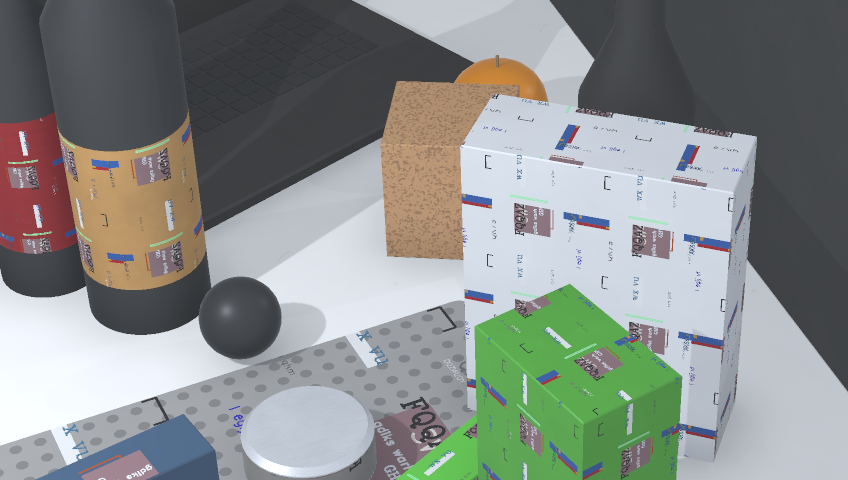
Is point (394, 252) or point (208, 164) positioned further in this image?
point (208, 164)

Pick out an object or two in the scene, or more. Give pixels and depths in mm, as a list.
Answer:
- ball (240, 317): 1260 mm
- can (309, 437): 1178 mm

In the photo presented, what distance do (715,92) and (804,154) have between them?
6.76 inches

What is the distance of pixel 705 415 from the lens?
117.6cm

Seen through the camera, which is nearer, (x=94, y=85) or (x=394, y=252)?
(x=94, y=85)

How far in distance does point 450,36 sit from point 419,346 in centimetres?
42.5

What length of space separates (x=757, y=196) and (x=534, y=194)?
21.83 inches

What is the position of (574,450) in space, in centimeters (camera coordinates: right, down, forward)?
(8.1, 11.3, 101.2)

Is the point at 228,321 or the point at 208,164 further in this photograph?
the point at 208,164

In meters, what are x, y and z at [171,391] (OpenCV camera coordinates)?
(-0.171, 0.103, 1.272)

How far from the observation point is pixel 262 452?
3.834ft

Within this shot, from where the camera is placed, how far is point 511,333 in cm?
105.5

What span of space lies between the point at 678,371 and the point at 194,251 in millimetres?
358

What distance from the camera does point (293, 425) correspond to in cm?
118.8

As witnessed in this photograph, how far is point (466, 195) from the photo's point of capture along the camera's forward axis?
1142 millimetres

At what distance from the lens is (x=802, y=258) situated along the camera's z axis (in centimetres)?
156.7

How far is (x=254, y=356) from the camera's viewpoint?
1286 mm

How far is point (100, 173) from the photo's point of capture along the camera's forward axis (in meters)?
1.24
